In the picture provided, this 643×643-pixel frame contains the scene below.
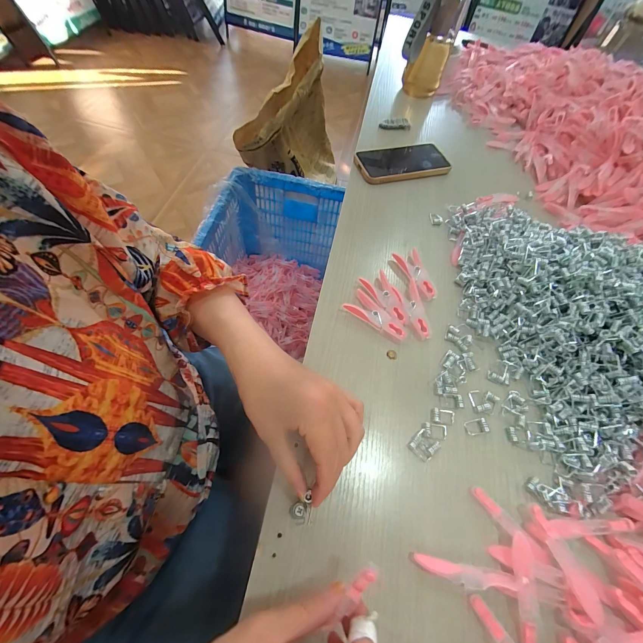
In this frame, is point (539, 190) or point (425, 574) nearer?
point (425, 574)

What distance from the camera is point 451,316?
36.1 centimetres

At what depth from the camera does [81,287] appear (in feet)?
0.731

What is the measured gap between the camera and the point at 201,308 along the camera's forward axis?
0.965ft

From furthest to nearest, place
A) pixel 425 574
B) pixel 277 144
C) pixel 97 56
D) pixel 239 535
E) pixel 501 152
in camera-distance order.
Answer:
pixel 97 56 > pixel 277 144 > pixel 501 152 > pixel 239 535 > pixel 425 574

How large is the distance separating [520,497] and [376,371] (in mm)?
172

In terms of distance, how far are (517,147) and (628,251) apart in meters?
0.326

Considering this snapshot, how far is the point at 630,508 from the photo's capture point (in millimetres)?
262

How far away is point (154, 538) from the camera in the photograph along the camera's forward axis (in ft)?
1.035

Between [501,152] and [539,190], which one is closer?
[539,190]

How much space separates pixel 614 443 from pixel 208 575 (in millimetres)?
470

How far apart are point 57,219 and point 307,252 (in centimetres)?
107.9

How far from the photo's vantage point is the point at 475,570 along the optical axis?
0.770ft

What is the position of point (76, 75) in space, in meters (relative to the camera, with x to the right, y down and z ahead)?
(-1.538, -1.541, 1.833)

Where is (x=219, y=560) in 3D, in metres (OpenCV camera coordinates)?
(-0.129, 0.302, 0.369)

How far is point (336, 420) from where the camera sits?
0.744 ft

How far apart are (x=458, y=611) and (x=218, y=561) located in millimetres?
286

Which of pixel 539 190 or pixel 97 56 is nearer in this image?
pixel 539 190

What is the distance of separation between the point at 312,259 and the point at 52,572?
1166mm

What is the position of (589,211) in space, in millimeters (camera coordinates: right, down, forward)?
(427, -175, 465)

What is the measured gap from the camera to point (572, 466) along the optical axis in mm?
282

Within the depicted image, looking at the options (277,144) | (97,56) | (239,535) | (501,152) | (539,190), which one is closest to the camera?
(239,535)

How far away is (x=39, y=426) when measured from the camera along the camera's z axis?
0.594ft
